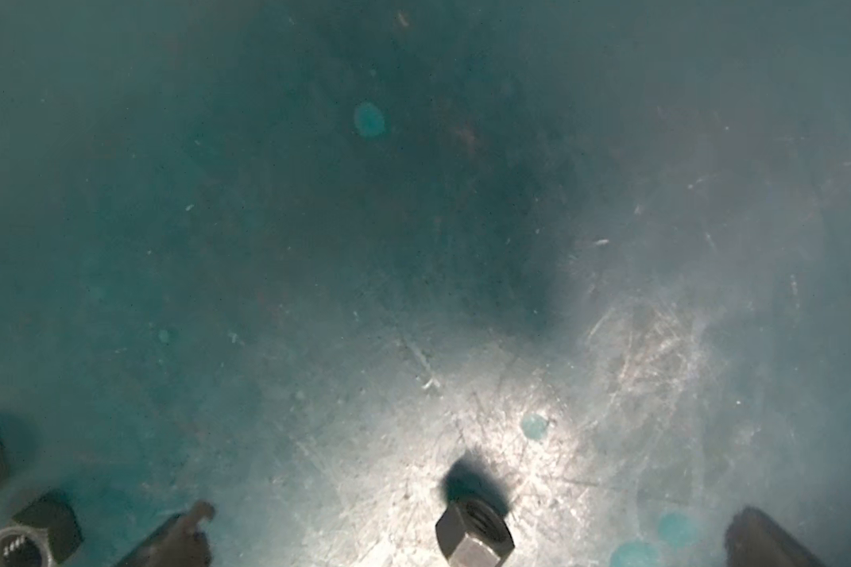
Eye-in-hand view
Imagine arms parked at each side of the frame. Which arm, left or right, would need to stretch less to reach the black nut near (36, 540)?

left

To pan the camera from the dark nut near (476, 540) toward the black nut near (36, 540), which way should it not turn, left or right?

right

